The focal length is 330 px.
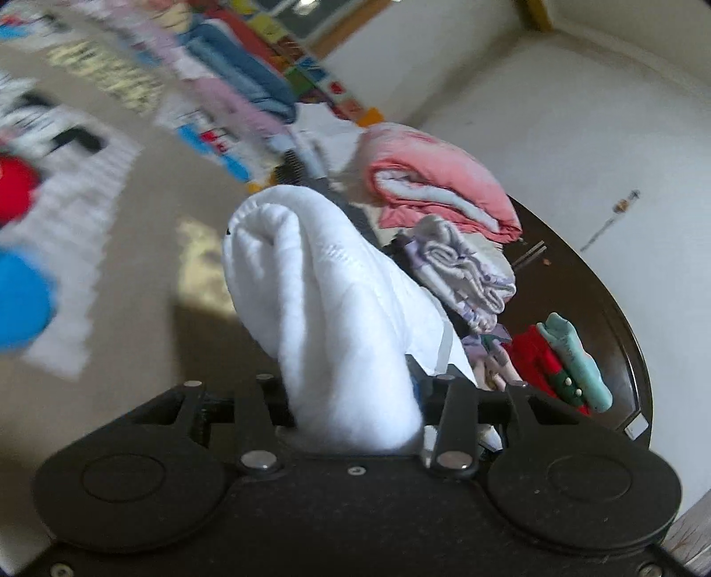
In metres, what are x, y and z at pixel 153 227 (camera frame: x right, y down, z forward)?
(-0.199, -0.057, 0.277)

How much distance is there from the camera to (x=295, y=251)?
0.401ft

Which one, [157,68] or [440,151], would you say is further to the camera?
[440,151]

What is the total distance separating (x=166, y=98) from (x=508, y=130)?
1.566 metres

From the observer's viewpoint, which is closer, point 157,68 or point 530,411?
point 530,411

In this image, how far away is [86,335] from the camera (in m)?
0.151

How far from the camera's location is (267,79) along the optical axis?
1035 millimetres

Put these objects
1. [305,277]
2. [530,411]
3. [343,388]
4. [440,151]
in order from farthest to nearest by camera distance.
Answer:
[440,151] > [305,277] > [343,388] > [530,411]

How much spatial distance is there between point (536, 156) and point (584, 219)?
0.411m

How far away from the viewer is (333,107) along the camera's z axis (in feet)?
5.237

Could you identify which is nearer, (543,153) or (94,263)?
(94,263)

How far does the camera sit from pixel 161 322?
8.45 inches

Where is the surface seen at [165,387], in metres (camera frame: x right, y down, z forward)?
(-0.123, 0.065, 0.179)

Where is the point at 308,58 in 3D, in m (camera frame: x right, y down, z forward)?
(-0.242, -1.131, 1.351)

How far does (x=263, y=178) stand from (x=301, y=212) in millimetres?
612

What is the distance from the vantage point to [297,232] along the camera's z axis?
0.124 m

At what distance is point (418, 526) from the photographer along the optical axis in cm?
4.3

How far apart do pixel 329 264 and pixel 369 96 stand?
6.180ft

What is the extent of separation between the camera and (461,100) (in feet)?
5.596

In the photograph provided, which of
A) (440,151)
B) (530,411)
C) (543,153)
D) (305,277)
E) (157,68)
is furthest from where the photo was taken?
(543,153)

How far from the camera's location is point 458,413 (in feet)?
0.255

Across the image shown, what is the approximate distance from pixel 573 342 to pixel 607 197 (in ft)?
3.456

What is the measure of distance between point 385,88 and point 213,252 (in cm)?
174.9
